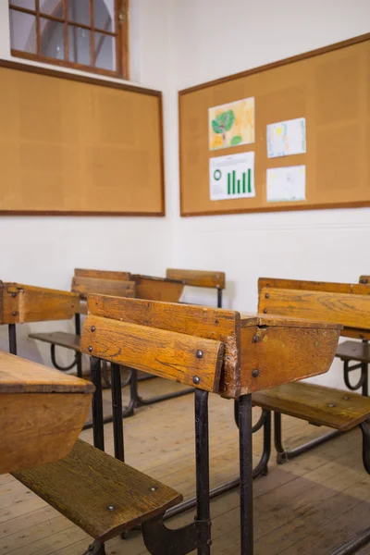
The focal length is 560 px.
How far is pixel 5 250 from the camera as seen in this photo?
12.1 ft

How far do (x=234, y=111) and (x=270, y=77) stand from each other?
370 millimetres

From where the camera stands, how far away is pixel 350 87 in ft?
10.9

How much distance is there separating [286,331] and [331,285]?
126 centimetres

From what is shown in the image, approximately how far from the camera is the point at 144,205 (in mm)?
4398

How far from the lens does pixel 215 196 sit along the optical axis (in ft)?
13.9

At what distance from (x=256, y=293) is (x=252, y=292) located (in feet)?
0.15

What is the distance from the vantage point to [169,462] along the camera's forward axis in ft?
8.33

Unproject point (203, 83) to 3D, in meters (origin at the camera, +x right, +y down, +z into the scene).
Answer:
(0.14, -1.48, 4.25)

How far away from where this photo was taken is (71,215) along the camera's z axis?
4004mm

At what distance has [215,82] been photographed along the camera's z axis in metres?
4.14

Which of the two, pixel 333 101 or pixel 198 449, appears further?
pixel 333 101

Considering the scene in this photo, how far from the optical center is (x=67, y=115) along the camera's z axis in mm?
3936

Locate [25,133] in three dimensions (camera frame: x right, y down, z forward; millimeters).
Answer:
(-1070, -964, 3742)

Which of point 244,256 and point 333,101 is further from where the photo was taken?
point 244,256

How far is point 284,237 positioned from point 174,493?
8.61ft

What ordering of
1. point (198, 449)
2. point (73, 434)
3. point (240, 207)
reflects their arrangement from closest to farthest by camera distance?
point (73, 434) < point (198, 449) < point (240, 207)

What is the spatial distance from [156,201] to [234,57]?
1.22 m

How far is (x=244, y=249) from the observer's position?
404cm

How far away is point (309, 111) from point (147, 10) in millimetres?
1714

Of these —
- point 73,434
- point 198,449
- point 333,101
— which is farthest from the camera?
point 333,101

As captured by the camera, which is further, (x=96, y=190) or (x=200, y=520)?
(x=96, y=190)

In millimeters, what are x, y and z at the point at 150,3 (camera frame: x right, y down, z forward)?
(-272, -2154, 4383)
